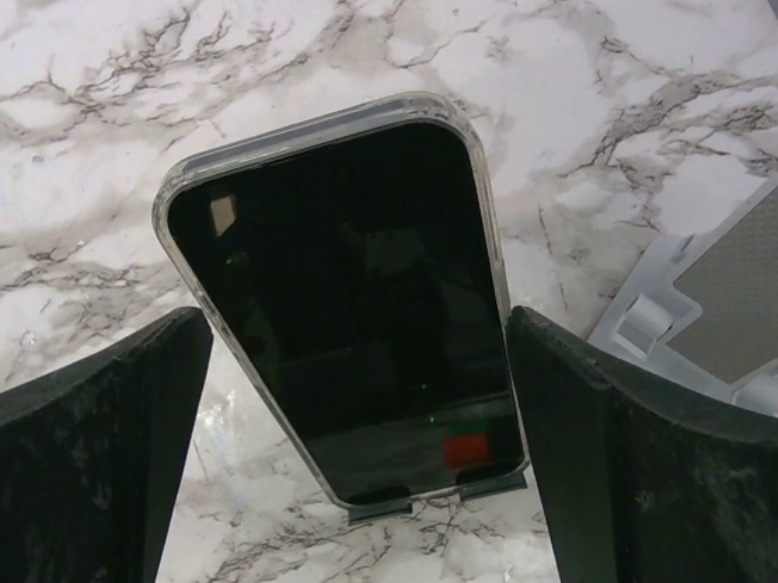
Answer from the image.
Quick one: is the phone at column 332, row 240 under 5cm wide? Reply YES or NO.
NO
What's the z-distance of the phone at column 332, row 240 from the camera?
12.5cm
